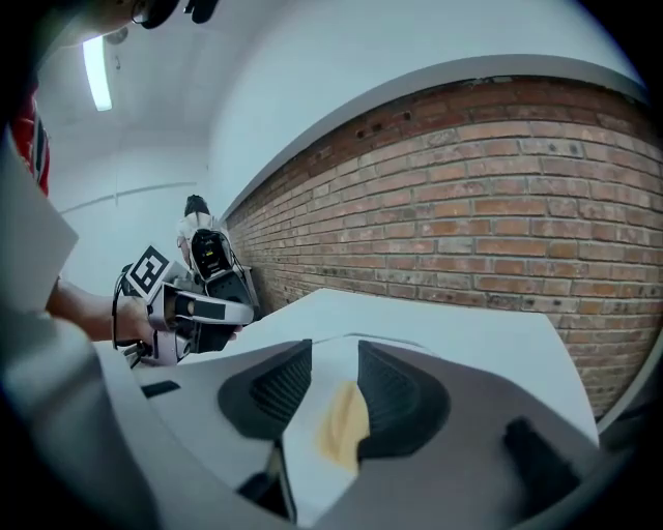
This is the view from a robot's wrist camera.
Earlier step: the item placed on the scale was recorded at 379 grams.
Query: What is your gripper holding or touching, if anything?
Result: A pale yellowish, soft-looking item
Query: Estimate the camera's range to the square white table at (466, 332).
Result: The camera is 28.1 centimeters from the square white table at (466, 332).
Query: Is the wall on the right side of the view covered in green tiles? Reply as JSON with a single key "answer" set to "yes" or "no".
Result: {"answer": "no"}
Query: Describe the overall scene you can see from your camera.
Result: A white table stands beside a red-brown brick wall, with a pair of dark, ridged gripper jaws in the foreground near a pale yellowish item. On the left, a hand is at another gripper device carrying a black-and-white square marker, and a person is visible further back. The room has white walls and a bright ceiling light.
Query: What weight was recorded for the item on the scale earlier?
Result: The recorded weight was 379 grams.
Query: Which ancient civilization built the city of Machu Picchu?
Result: Machu Picchu was built by the Inca civilization.
